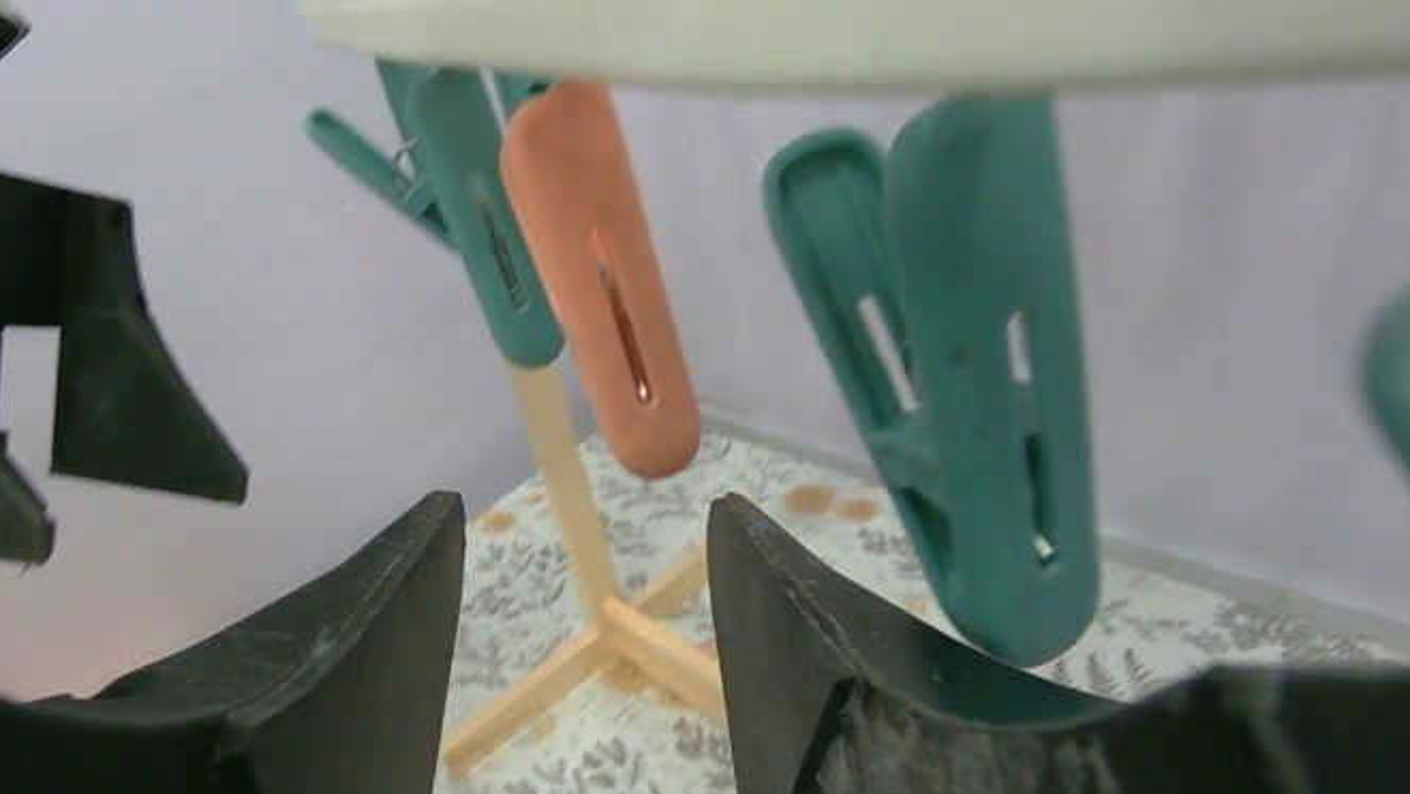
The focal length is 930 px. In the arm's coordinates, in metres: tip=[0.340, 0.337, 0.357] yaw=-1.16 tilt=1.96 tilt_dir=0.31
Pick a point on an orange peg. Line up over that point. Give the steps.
Orange peg: pixel (604, 285)
Going straight down, the gripper lands: below the picture
Offset right in the picture ≈ 0.012 m
Offset up in the picture ≈ 0.019 m
Picture right, in the arm's axes = (cos(yaw), sin(yaw)) = (cos(-1.16), sin(-1.16)) = (0.399, -0.917)
Picture up, in the arm's axes = (-sin(yaw), cos(yaw)) = (0.917, 0.399)
Move = offset right × picture right + offset up × picture up = 0.012 × (0.399, -0.917) + 0.019 × (0.917, 0.399) = (0.022, -0.003) m
New position = tip + move = (0.340, 0.337) + (0.022, -0.003) = (0.362, 0.334) m
Length of the move = √(0.022² + (-0.003)²) = 0.022 m
Lined up before moving (within 0.02 m)? 0.022 ≥ 0.02, so no
